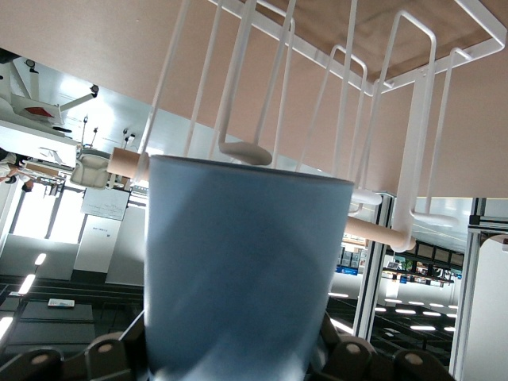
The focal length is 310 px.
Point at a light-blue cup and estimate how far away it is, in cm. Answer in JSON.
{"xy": [244, 238], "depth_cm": 9.0}
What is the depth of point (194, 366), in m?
0.100
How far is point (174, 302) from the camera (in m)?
0.097
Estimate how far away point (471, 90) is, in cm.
31.9
